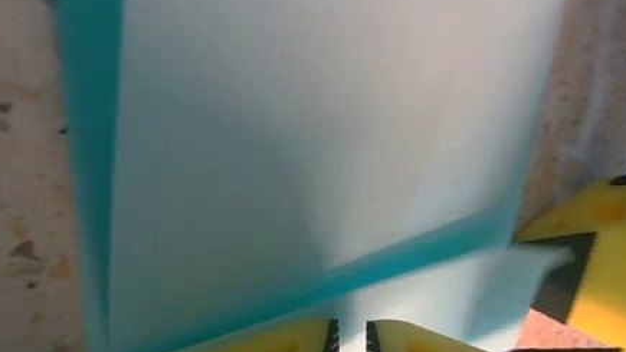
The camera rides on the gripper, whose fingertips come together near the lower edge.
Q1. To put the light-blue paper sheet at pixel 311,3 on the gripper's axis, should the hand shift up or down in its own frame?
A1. up

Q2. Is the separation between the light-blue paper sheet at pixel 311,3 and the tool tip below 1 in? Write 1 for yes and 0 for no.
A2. 0

